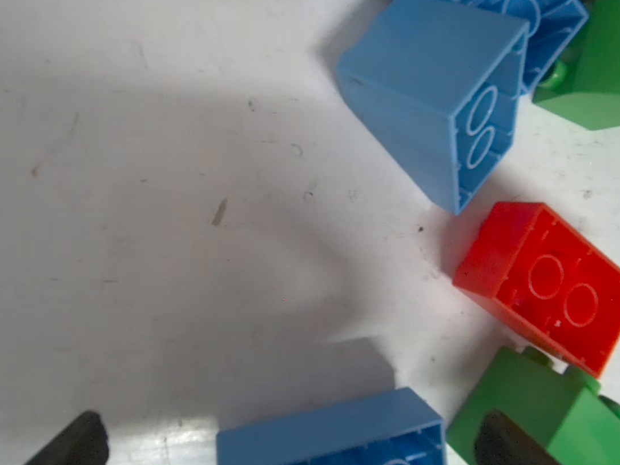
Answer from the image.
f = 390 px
What's the z-distance of the light blue studded plastic brick at (429, 72) from the camera?

~9.8 cm.

Verify: width of the light blue studded plastic brick at (429, 72) > 4 cm? Yes or no?

Yes.

